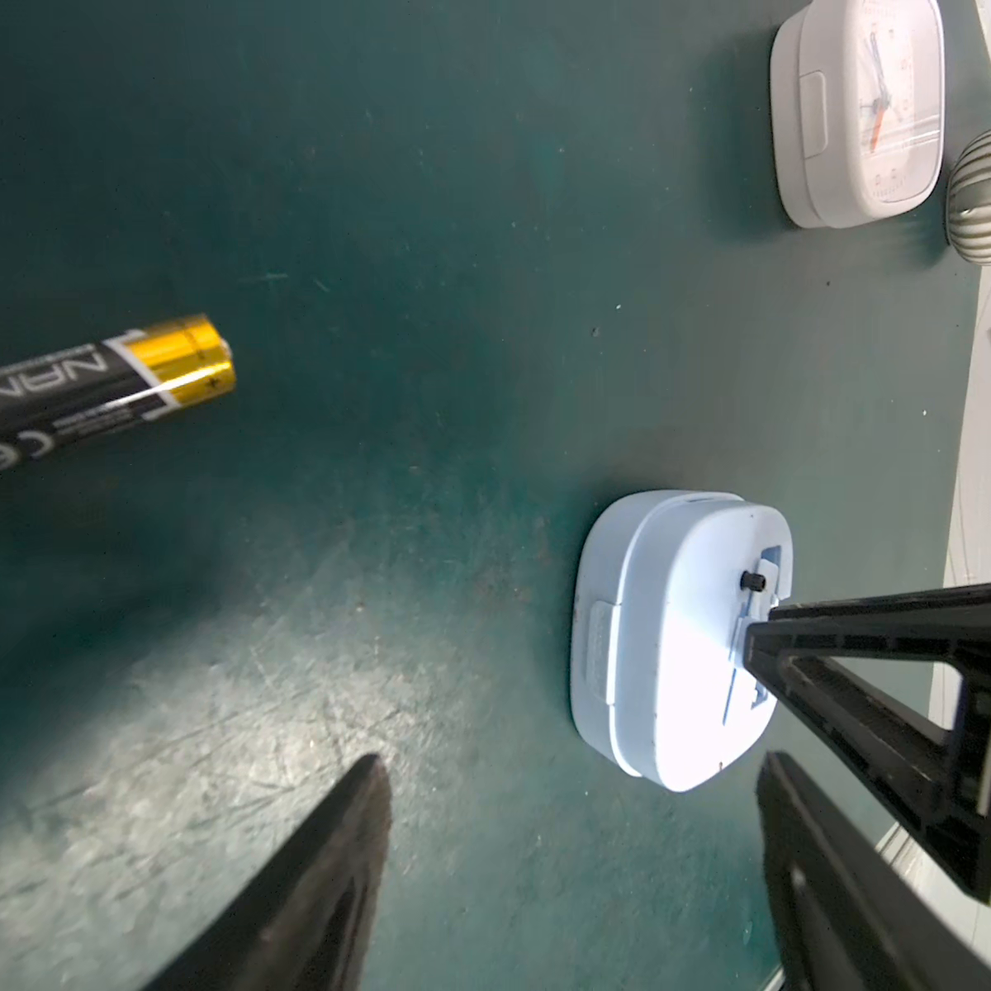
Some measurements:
<question>Specify the displacement of the fingertips to the white clock located at (860, 112), resolved along the gripper's left-right, up-down and forward-back axes.
[A] left: 0.118 m, up: 0.112 m and forward: 0.206 m
[B] right: 0.118 m, up: 0.112 m and forward: 0.206 m
[C] left: 0.118 m, down: 0.112 m and forward: 0.206 m
[D] right: 0.118 m, down: 0.112 m and forward: 0.206 m</question>
<answer>[B] right: 0.118 m, up: 0.112 m and forward: 0.206 m</answer>
<question>For alignment with the battery located at (37, 407), how should the TCP move sideways and vertically in the tool frame?
[A] left: 0.081 m and down: 0.059 m
[B] right: 0.081 m and down: 0.059 m
[C] right: 0.081 m and up: 0.059 m
[D] left: 0.081 m and up: 0.059 m</question>
<answer>[D] left: 0.081 m and up: 0.059 m</answer>
<question>How far to go forward till I'm level with the battery located at (37, 407)?</question>
<answer>0.017 m</answer>
